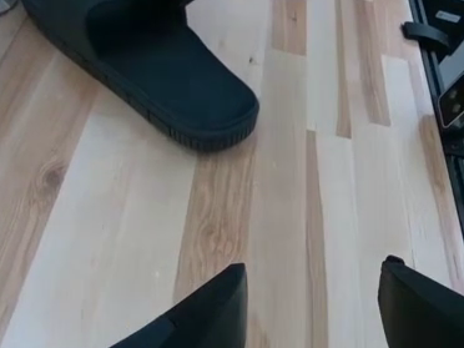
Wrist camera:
What is the distance that the fingertips are from the black slide at pixel [112, 21]? 0.284 m
